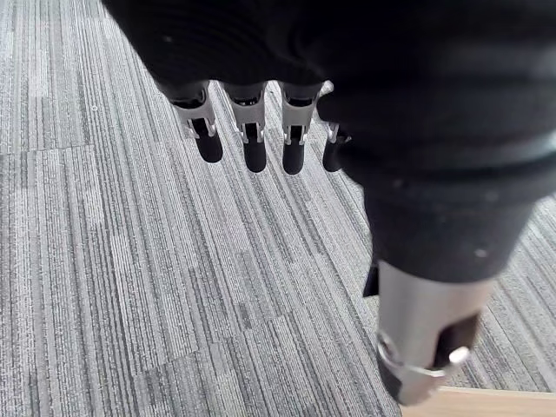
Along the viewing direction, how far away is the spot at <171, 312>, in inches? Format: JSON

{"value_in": 17.9}

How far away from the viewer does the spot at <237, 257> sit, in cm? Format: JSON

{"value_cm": 53.1}

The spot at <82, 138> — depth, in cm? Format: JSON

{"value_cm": 55.9}

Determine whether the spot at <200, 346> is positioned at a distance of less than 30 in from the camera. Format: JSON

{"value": true}

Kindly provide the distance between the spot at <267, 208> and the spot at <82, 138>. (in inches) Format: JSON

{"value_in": 16.4}

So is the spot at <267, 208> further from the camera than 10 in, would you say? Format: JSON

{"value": true}

